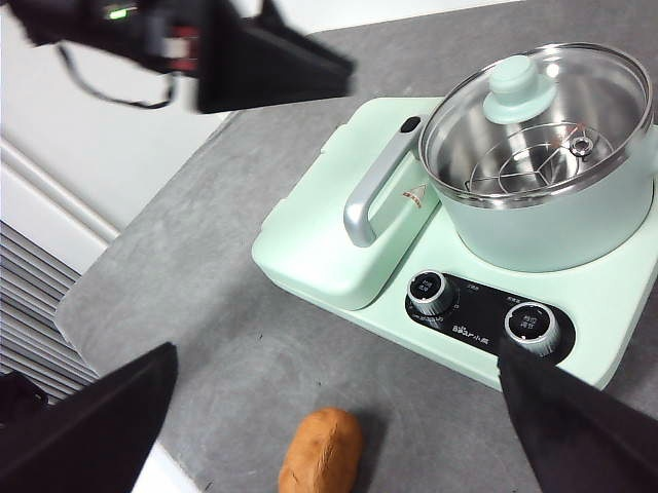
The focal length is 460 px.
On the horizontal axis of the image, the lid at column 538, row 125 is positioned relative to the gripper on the right.
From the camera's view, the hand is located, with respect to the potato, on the right.
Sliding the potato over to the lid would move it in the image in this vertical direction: up.
